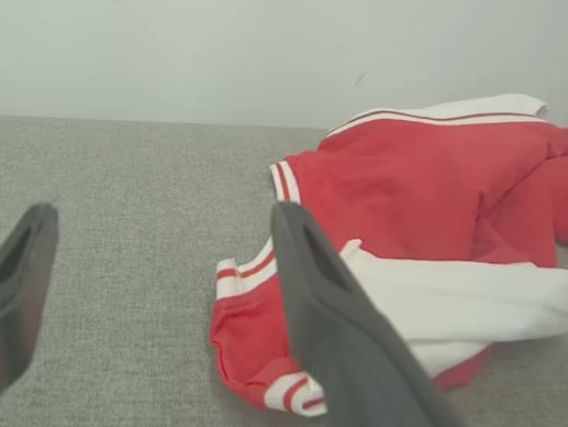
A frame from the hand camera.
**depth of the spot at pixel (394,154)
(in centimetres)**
~36.0 centimetres

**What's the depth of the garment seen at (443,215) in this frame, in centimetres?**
~29.5 centimetres

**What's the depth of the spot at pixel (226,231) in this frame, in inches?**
~12.1 inches

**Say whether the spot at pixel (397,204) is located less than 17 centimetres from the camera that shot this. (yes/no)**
no

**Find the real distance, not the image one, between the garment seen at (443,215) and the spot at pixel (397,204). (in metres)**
~0.026 metres

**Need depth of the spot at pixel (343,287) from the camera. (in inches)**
~3.6 inches

